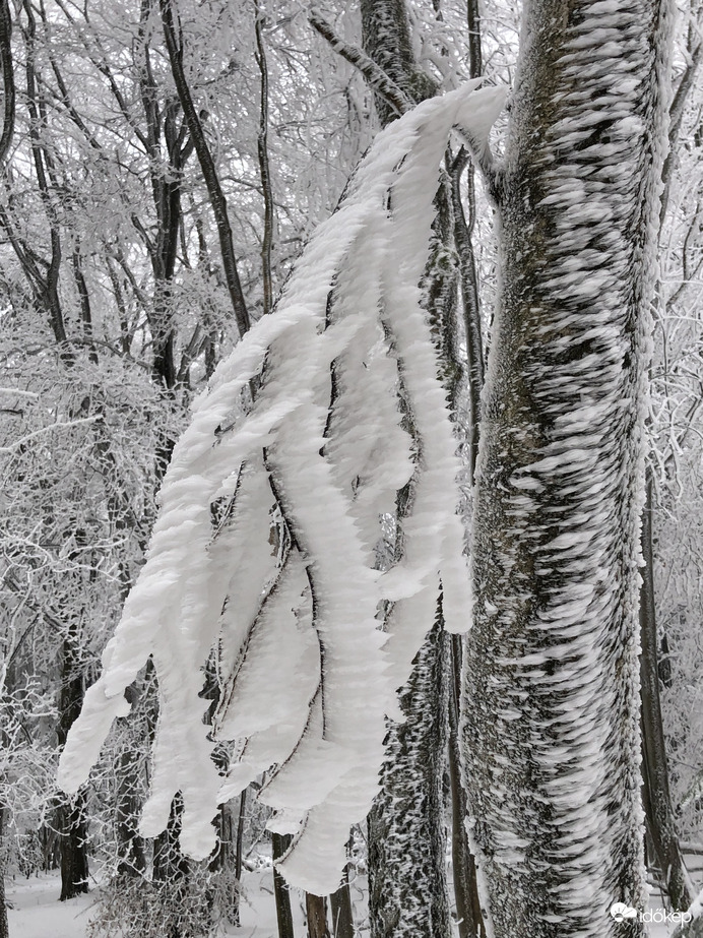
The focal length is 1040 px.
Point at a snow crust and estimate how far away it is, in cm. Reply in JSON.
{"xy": [304, 526], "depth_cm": 152.9}
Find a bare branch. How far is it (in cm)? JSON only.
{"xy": [364, 66], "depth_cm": 271.8}
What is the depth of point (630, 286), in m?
1.94
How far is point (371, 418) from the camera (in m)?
1.66
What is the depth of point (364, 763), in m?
1.59
